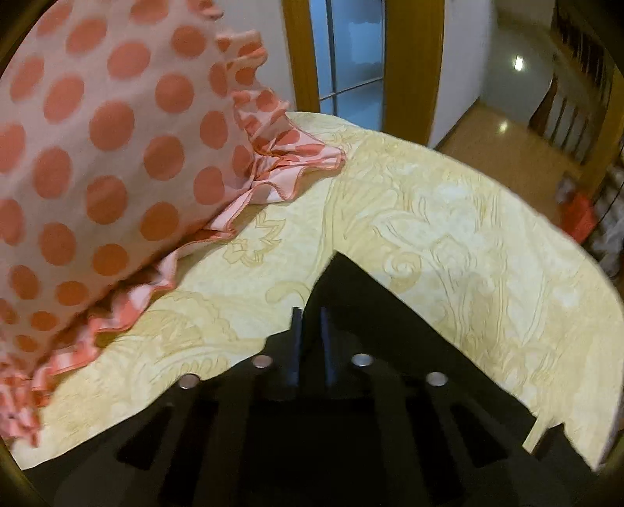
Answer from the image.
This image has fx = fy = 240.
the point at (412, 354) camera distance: 3.9 inches
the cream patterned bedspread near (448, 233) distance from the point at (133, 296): 8.8 inches
